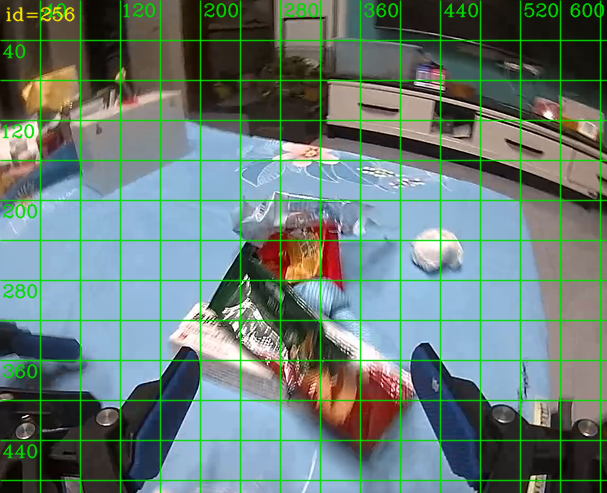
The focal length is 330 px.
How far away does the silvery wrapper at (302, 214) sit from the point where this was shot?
26.7 cm
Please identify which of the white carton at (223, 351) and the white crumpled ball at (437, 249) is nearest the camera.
The white carton
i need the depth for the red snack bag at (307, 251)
27.2 cm
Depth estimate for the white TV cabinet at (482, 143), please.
149.9 cm
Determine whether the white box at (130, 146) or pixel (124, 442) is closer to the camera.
Pixel (124, 442)
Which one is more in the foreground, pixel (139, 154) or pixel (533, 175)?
Pixel (139, 154)
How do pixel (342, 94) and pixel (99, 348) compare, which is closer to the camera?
Pixel (99, 348)
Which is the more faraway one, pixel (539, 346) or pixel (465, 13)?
Pixel (465, 13)
